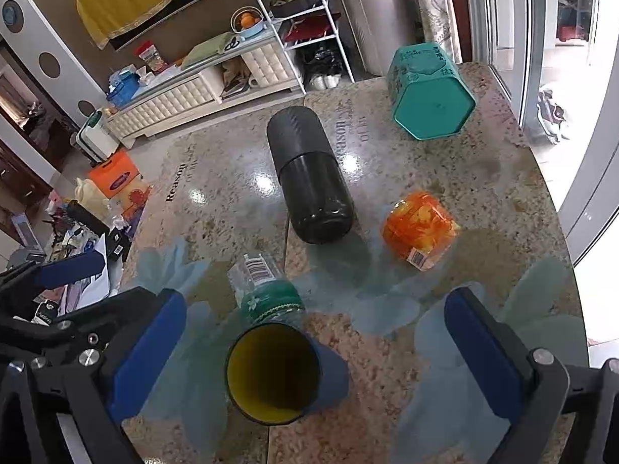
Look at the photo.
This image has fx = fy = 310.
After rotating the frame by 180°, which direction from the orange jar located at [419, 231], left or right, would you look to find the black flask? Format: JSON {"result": "right"}
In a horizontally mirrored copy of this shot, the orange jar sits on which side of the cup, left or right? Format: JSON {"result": "left"}
